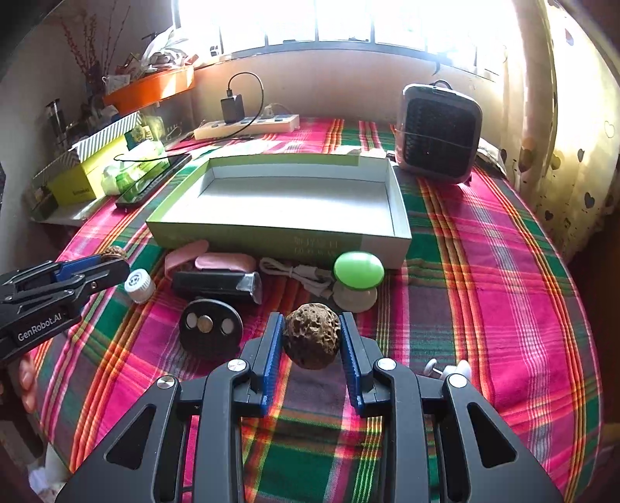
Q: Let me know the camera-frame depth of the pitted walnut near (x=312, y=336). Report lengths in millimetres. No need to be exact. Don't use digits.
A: Ninety-eight millimetres.
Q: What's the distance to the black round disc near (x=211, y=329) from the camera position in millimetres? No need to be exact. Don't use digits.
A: One hundred thirty-seven millimetres.
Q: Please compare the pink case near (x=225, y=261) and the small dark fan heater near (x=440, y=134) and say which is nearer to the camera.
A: The pink case.
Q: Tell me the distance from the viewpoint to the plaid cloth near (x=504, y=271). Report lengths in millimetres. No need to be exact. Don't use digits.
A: One hundred seventy-nine millimetres.
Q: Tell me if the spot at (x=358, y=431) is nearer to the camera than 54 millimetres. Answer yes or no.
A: No.
